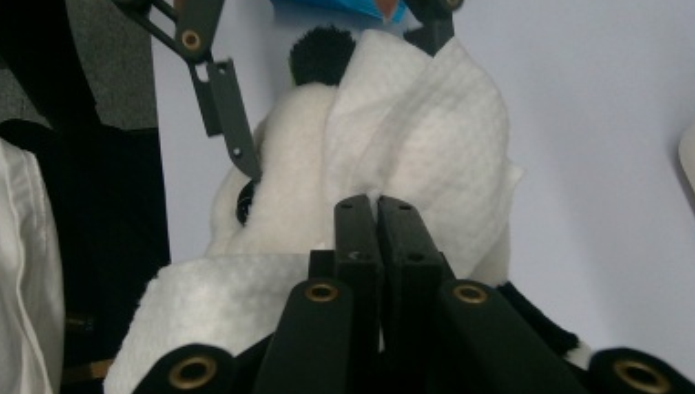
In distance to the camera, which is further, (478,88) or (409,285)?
(478,88)

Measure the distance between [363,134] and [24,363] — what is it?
0.262 m

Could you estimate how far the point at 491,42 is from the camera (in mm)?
314

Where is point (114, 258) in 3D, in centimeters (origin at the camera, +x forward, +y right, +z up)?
(29.8, -18.1, -4.7)

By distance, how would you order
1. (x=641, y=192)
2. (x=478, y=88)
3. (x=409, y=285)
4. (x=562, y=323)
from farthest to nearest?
(x=641, y=192) > (x=562, y=323) > (x=478, y=88) > (x=409, y=285)

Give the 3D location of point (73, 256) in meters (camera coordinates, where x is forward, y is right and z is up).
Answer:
(0.288, -0.205, -0.044)

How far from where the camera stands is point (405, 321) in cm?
7.5

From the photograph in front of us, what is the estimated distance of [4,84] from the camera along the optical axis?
105.7 cm

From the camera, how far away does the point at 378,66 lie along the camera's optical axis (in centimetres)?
13.2

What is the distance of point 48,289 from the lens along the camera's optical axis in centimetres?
25.9

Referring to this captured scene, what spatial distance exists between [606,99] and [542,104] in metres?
0.052

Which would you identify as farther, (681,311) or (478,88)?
(681,311)

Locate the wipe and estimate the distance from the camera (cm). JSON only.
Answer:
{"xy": [420, 134], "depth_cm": 11.6}

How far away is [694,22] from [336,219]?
1.353ft

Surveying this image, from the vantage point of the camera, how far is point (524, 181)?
0.878 ft

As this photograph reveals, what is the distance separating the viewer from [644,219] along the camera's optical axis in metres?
0.263

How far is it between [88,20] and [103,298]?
1.198 meters

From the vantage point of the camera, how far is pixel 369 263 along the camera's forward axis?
0.075m
